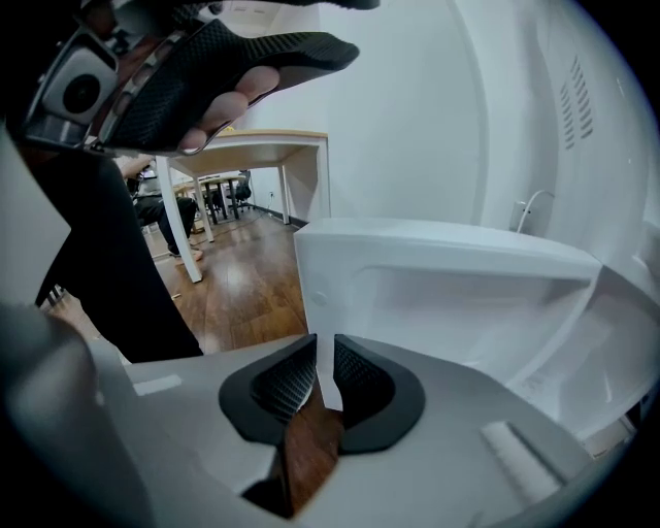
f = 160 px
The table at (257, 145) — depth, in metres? 0.675 m.
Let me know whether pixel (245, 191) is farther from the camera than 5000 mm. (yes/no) No.
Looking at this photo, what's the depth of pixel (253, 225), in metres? 1.756 m.
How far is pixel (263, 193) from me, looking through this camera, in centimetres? 224.9 cm.
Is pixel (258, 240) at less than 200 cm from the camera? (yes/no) Yes.
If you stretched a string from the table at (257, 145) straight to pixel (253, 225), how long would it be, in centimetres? 122.6 cm.
